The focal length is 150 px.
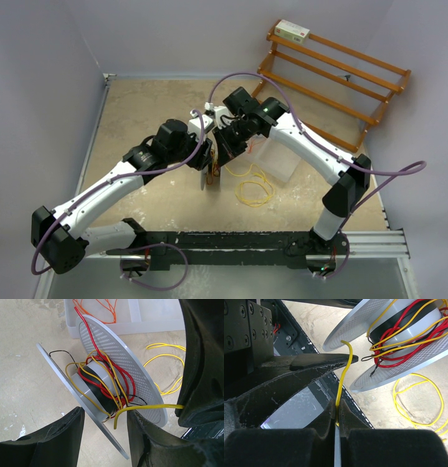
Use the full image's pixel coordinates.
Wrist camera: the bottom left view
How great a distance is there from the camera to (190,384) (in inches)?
3.39

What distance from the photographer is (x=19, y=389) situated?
304 mm

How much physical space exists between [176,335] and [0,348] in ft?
1.299

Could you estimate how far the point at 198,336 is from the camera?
63 mm

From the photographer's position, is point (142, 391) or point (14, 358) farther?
point (14, 358)

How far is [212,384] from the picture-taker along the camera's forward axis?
0.062m

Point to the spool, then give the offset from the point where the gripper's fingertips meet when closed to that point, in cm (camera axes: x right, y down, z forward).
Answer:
(102, 379), offset (-0.5, -3.0, 3.9)

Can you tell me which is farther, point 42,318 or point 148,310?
point 148,310

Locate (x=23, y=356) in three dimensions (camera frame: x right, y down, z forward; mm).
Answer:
(-184, -55, 310)

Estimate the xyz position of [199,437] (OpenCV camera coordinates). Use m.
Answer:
(0.207, 0.129, 0.352)

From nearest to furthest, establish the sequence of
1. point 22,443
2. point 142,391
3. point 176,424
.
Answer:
point 22,443
point 142,391
point 176,424

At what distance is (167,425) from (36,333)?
1.157 ft

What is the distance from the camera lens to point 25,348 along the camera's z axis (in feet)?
1.025

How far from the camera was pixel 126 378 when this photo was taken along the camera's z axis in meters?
0.185

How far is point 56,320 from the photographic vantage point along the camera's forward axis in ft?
1.074

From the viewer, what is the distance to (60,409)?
31.3 centimetres

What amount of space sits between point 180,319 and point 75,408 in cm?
35.8

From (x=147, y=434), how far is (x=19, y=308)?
37.0 centimetres
